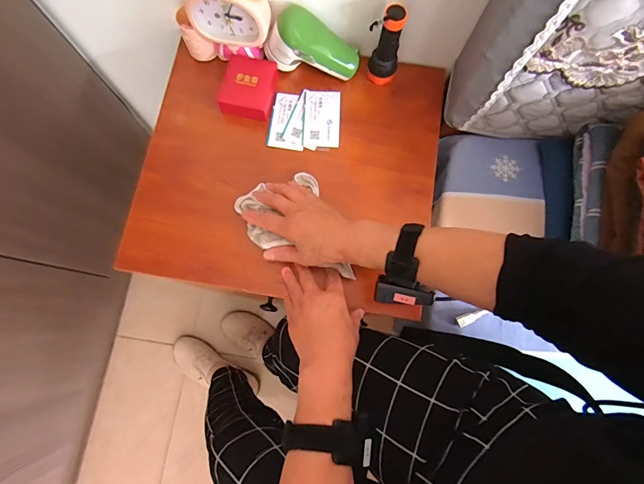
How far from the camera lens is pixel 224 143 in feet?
1.709

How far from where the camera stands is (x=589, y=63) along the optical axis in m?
0.383

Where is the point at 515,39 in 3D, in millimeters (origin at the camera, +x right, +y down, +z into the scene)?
(205, -214, 377)

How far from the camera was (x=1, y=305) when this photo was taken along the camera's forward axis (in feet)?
1.882

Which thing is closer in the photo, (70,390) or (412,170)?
(412,170)

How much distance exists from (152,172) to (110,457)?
2.438 ft

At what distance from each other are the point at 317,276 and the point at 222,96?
0.952ft

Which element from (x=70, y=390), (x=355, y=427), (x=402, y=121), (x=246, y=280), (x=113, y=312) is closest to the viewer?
(x=355, y=427)

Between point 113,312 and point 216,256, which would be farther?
point 113,312

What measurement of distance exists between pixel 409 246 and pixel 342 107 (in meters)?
0.265

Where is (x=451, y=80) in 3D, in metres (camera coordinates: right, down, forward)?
(0.190, -0.237, 0.523)

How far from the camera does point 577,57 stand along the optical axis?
1.237 ft

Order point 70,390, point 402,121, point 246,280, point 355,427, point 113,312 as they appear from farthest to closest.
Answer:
point 113,312, point 70,390, point 402,121, point 246,280, point 355,427

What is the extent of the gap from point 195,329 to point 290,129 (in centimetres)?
60.3

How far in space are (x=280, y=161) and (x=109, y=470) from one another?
85.1 cm

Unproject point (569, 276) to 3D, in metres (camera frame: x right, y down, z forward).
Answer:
(0.199, 0.028, 0.286)

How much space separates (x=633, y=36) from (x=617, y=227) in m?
0.204

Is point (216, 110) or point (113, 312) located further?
point (113, 312)

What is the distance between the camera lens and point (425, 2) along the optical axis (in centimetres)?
46.2

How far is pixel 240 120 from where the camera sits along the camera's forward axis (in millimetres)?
527

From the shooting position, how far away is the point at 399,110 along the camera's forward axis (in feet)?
1.752

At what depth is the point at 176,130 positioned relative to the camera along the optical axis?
519mm

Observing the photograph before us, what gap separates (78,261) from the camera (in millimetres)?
700
